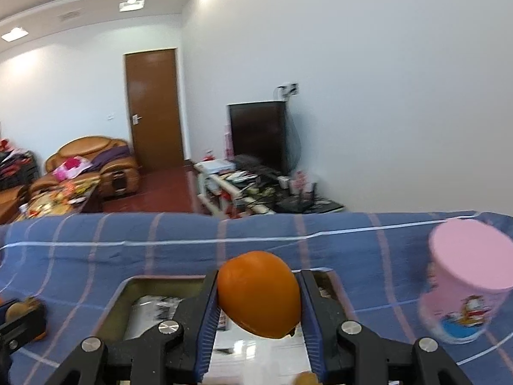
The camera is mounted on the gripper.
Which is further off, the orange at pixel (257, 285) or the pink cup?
pink cup
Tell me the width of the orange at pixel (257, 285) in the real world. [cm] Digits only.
3
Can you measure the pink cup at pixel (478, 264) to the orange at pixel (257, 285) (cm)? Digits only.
19
